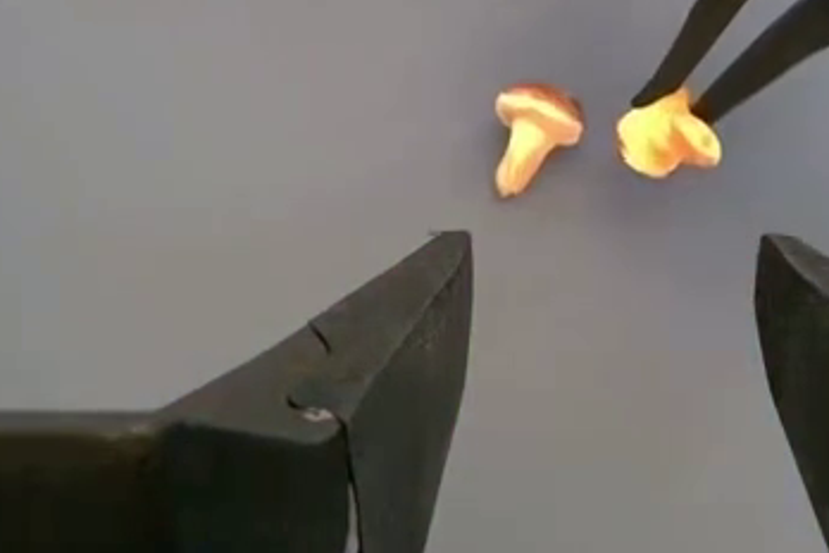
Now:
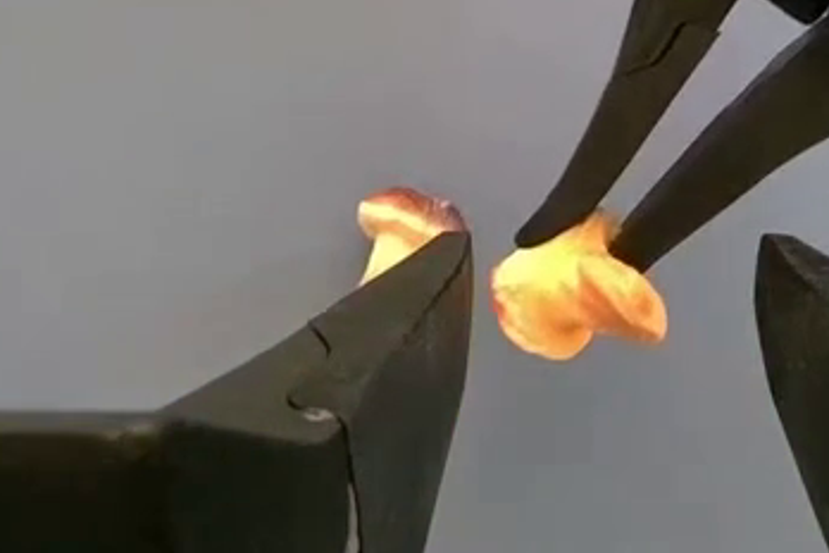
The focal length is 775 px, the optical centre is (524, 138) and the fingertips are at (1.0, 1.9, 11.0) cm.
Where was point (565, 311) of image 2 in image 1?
[662, 145]
